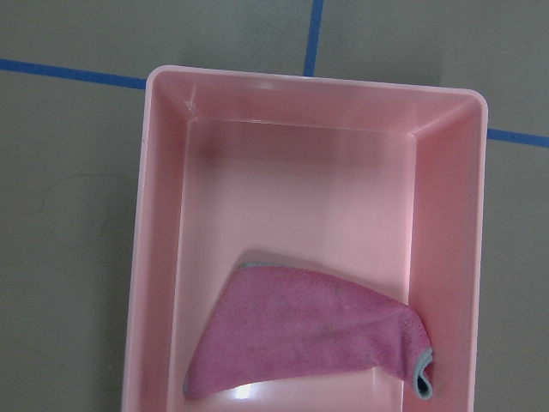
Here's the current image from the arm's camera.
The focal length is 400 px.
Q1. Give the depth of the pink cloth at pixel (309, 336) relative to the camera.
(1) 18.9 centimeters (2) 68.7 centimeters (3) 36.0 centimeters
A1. 3

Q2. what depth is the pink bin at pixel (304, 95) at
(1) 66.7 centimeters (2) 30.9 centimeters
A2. 2

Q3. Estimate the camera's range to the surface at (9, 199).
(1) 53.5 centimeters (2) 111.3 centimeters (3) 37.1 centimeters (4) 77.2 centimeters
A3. 3

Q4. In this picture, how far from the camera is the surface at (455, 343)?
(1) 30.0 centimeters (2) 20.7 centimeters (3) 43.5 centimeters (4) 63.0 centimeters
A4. 1

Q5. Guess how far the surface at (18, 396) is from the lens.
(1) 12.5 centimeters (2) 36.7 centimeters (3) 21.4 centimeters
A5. 2

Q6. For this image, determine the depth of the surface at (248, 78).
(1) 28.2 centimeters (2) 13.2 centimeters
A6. 1

